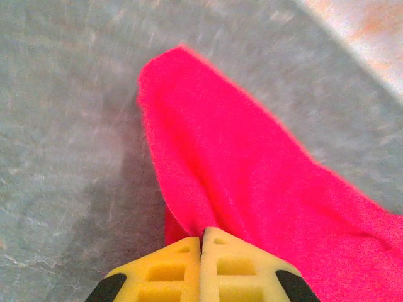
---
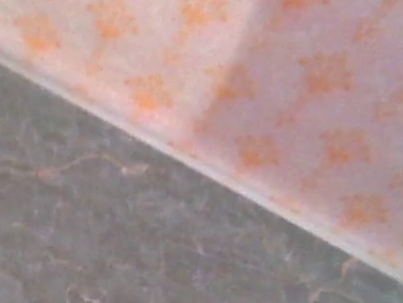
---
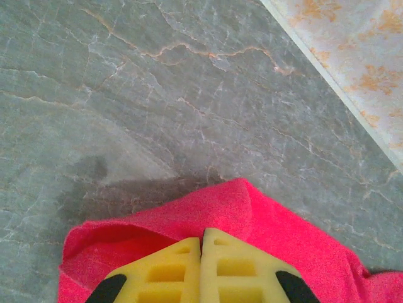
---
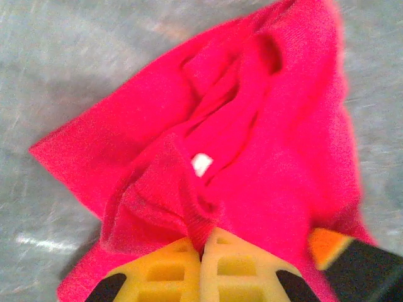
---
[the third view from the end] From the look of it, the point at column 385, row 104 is 0.605 m from the camera.
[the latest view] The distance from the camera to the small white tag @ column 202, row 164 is 0.174 m.
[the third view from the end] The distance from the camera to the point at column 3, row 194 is 0.522 m.
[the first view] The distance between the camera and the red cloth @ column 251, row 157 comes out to 0.270 m.
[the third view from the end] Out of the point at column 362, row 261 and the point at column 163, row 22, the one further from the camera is the point at column 362, row 261.
